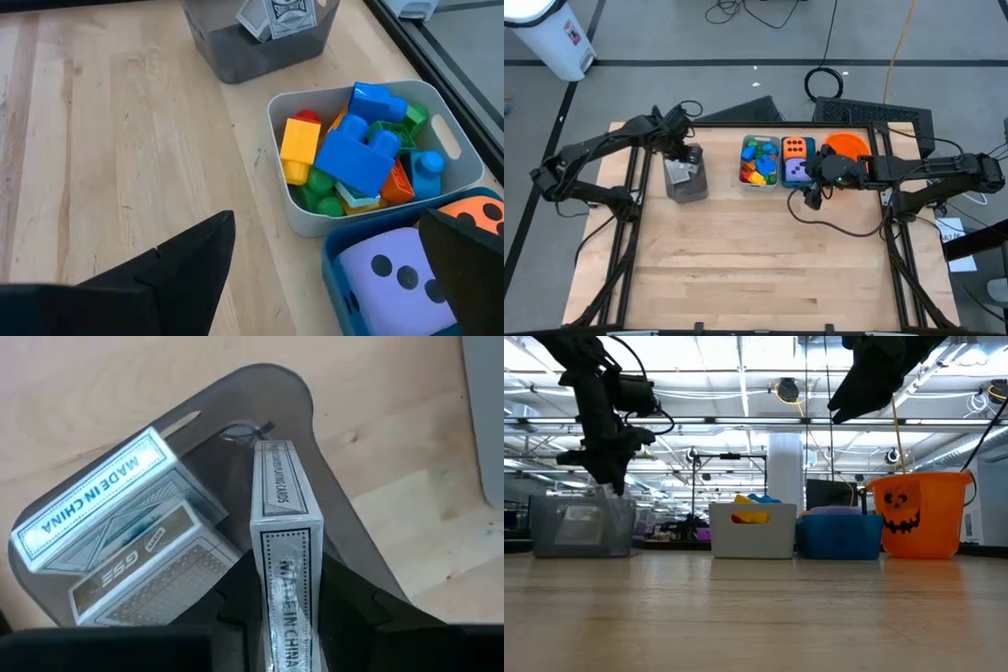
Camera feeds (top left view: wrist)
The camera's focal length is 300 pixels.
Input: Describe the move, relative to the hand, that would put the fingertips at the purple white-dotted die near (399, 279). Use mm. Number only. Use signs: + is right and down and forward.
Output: [+65, +100, +86]
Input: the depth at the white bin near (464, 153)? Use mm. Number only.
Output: 311
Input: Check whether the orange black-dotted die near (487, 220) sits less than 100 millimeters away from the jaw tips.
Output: no
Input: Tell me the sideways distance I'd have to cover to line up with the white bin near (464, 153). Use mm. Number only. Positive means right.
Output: +162
